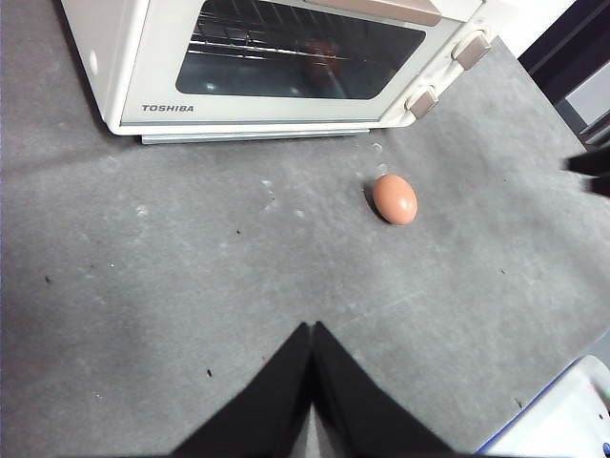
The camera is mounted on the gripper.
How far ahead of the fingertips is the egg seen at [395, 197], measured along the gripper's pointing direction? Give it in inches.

13.6 in

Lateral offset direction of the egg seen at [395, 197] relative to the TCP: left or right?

right

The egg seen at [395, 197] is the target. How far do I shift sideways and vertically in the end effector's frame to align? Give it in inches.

right by 3.5 in / down by 2.4 in

